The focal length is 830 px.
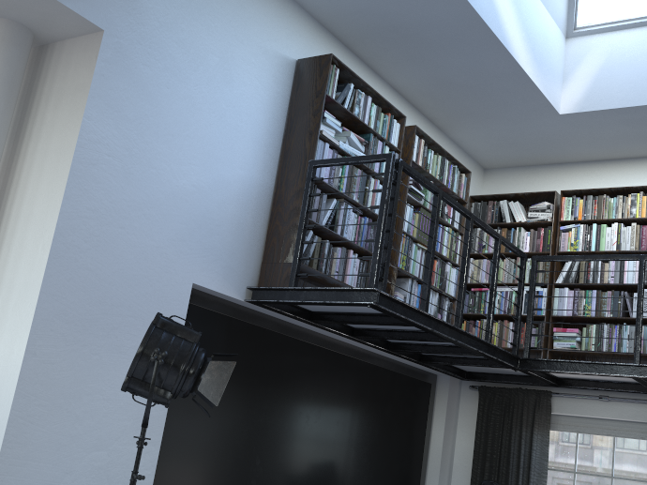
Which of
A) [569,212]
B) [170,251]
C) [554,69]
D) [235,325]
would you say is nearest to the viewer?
[170,251]

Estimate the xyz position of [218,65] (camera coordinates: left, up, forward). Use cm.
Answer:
(64, 107, 507)

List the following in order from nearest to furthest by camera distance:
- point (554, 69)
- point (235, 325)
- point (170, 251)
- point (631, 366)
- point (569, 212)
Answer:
point (170, 251)
point (235, 325)
point (631, 366)
point (554, 69)
point (569, 212)

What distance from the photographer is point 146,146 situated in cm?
459

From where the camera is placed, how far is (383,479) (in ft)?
22.1

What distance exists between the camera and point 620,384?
6.80 m

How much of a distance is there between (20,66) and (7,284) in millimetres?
1162

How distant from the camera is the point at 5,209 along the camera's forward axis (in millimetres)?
4395

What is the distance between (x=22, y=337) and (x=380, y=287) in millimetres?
1928

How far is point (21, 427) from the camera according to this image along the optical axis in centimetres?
393

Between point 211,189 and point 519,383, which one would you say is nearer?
point 211,189

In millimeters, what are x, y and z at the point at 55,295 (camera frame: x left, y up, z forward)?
(1292, -254, 4099)

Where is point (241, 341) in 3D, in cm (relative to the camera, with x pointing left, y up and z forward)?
(52, -63, 536)

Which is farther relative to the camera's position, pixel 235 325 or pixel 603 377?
pixel 603 377

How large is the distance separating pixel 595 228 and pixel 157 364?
465 cm

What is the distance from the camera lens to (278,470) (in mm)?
5639

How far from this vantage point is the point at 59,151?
4274mm

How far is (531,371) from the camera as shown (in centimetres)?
638

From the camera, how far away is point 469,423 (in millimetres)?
7517

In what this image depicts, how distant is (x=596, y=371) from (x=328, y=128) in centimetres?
269

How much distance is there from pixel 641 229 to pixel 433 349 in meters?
2.14

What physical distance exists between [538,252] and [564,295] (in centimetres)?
46
